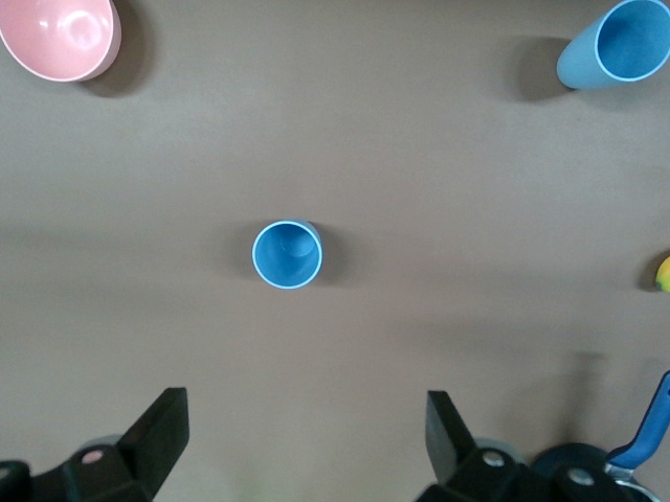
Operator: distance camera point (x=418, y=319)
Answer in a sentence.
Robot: It's roughly 58.0 cm from the lens.
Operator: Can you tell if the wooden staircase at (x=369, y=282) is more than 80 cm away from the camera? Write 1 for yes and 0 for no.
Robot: This photo doesn't show any wooden staircase.
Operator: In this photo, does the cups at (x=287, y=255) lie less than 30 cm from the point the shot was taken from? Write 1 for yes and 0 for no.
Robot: 0
